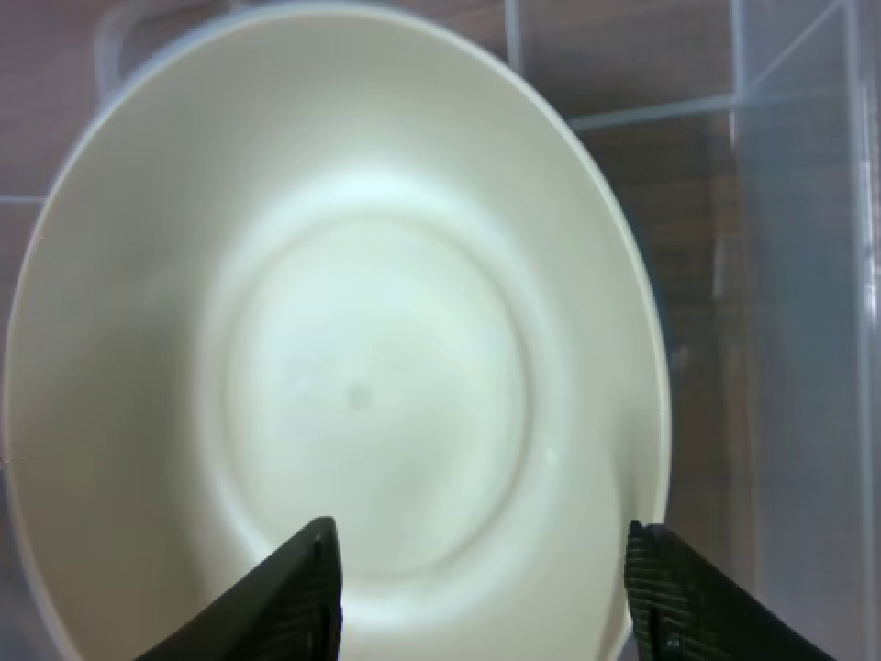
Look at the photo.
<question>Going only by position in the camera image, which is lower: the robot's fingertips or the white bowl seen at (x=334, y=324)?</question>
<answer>the robot's fingertips</answer>
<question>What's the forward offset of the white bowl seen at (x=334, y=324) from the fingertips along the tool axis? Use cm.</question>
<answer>11.2 centimeters</answer>
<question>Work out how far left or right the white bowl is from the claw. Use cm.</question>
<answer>left 5.6 centimeters</answer>
